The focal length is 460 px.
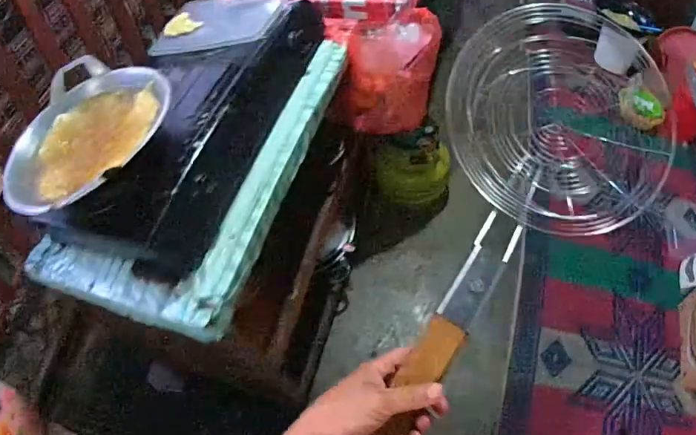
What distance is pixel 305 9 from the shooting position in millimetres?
982

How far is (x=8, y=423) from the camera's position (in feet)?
2.261

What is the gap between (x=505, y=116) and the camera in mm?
482

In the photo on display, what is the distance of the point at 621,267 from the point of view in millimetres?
1368

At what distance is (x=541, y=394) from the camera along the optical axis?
45.67 inches

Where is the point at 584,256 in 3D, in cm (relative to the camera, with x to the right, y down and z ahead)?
(81.0, 11.2, 141.3)

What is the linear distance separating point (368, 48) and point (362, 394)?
0.918 m

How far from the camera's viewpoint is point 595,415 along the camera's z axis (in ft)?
3.572

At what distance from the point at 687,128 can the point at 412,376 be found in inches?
75.90

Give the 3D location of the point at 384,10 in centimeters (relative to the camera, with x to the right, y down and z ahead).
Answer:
(9.0, -54.7, 110.8)

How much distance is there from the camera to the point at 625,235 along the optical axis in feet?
4.732

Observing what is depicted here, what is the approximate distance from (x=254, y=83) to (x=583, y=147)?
596 millimetres

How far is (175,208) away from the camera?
28.15 inches

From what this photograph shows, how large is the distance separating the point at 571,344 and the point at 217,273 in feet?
3.523

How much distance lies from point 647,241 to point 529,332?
62.4 cm

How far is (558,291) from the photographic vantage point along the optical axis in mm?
1347

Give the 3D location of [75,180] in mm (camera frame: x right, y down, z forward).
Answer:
(-436, -75, 641)
